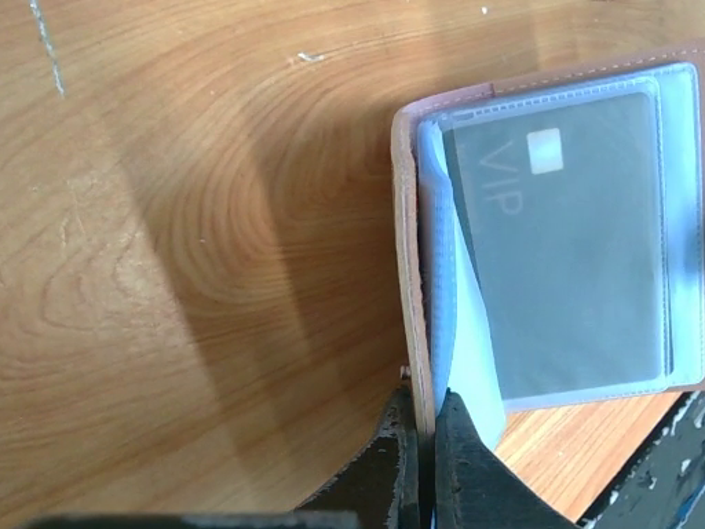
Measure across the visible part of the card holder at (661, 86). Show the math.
Physical size ≈ 8.8 cm
Edge pixels: (549, 71), (588, 400)
Size in the image = √((588 − 549)² + (400 − 71)²) = 331 px
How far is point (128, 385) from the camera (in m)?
0.119
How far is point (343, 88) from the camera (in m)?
0.147
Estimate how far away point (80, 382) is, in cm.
11.3
